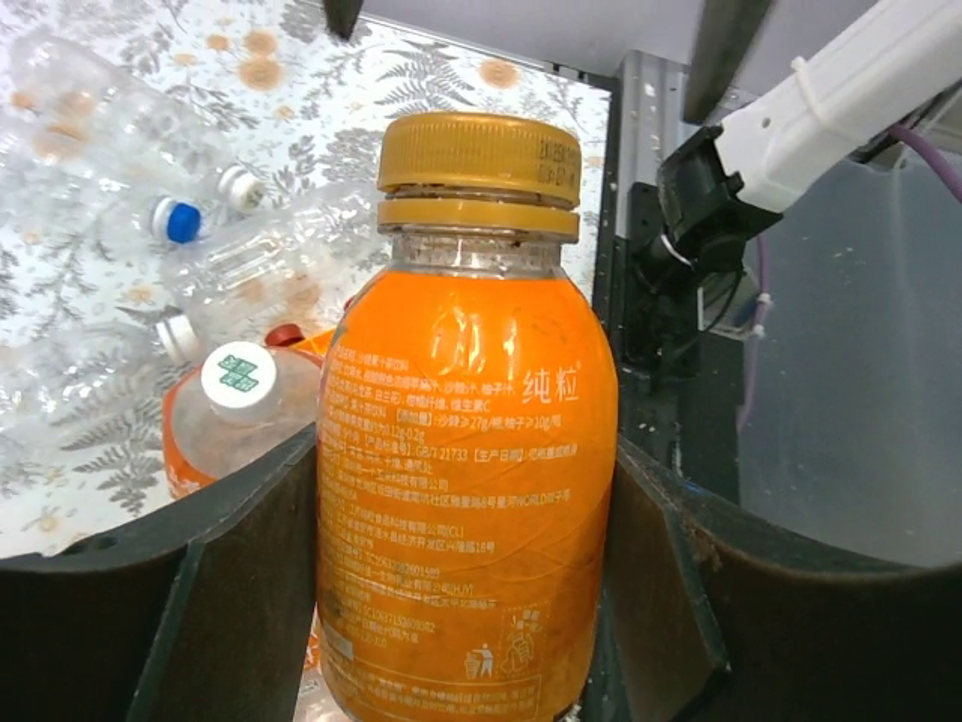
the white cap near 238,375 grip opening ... 0.028 m
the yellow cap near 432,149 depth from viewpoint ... 0.100 m
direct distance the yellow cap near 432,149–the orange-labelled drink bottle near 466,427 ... 0.047 m
